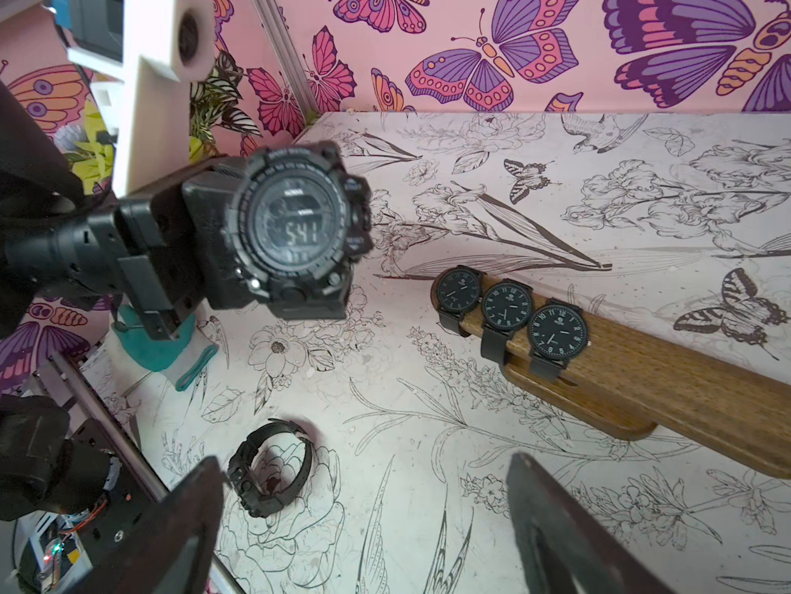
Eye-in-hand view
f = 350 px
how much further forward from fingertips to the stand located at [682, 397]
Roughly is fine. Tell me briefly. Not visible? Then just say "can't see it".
The stand located at [682, 397]: 11 cm.
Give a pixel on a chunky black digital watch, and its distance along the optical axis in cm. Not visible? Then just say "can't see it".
[296, 226], 11 cm
